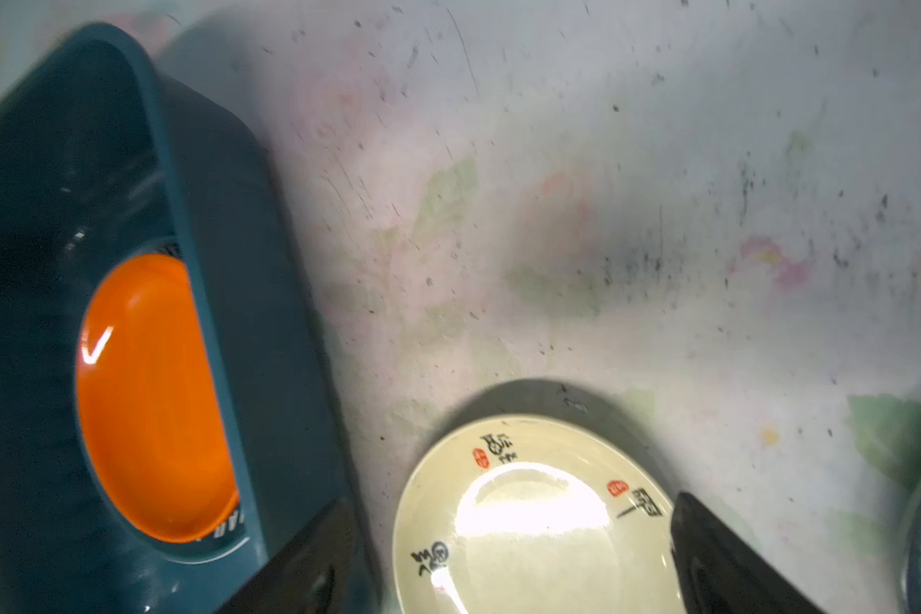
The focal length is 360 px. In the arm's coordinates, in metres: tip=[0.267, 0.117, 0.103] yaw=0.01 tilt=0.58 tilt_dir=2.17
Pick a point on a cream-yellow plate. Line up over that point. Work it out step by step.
Cream-yellow plate: at (534, 519)
Going straight down, the gripper lands at: (559, 425)
Gap right in the image ≈ -0.016 m
Gap up in the image ≈ -0.051 m
Image right, in the arm's axes = (cos(yaw), sin(yaw)) = (cos(0.01), sin(0.01)) = (1.000, 0.010)
Image up, in the arm's axes = (-sin(yaw), cos(yaw)) = (-0.010, 1.000)
Move = gap right × image right + gap up × image up = -0.016 × (1.000, 0.010) + (-0.051) × (-0.010, 1.000) = (-0.015, -0.051) m
Target = tip + move = (0.267, 0.117) + (-0.015, -0.051) = (0.252, 0.066) m
Length of the move = √((-0.015)² + (-0.051)²) = 0.053 m
Lined up to begin with (within 0.02 m)? 0.053 ≥ 0.02, so no
